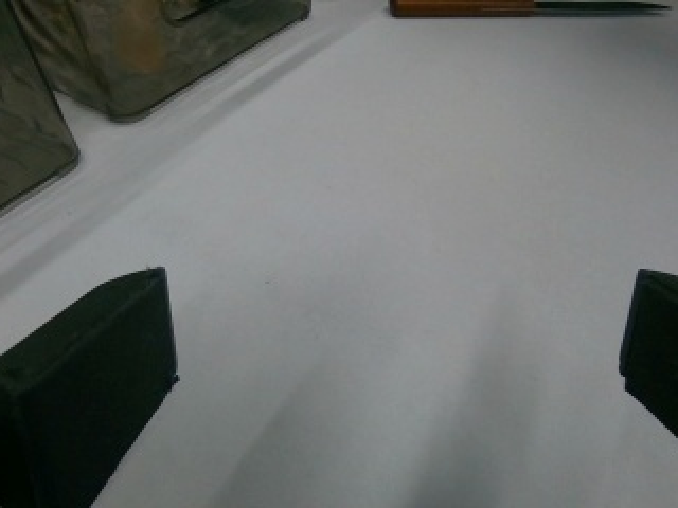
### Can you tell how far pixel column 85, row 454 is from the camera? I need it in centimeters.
~6 cm

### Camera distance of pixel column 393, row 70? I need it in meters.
~0.25 m

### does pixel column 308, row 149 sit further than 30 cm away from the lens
No

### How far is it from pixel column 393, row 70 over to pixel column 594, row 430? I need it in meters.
~0.20 m

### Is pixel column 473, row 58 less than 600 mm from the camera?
Yes

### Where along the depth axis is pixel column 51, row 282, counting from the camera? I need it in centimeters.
~15 cm

